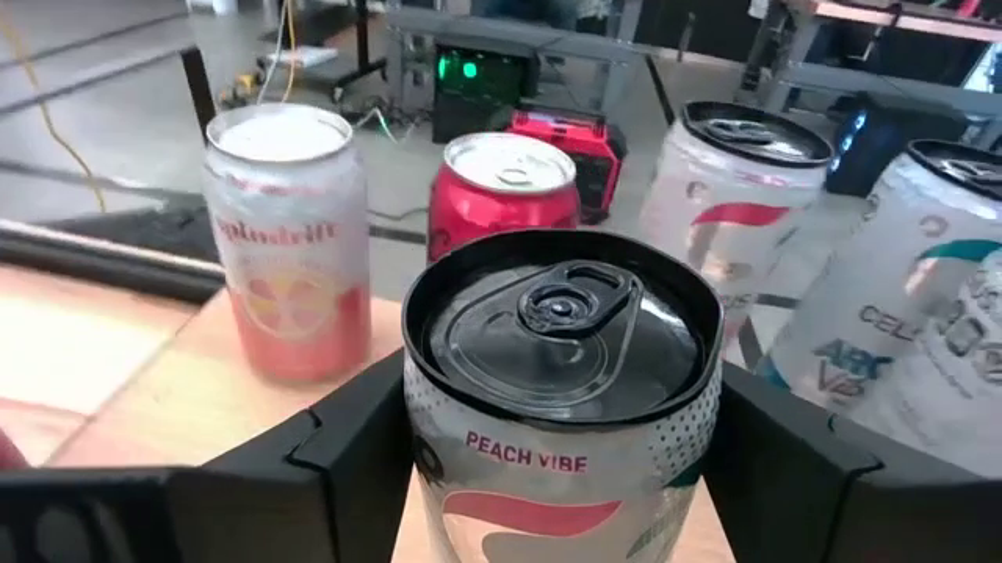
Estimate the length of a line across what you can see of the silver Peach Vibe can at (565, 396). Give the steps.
Physical span ≈ 4.9 cm
Edges: (406, 396), (719, 396)
Apparent span = 719 - 406 = 313 px
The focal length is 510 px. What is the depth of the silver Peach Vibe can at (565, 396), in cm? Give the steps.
Distance = focal length × physical span / apparent span = 510 × 4.9 / 313 = 8.0 cm
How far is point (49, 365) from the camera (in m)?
0.302
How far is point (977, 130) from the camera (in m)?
2.484
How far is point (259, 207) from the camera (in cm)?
19.2
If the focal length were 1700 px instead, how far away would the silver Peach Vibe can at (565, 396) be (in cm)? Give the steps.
Distance = focal length × physical span / apparent span = 1700 × 4.9 / 313 = 26.6 cm
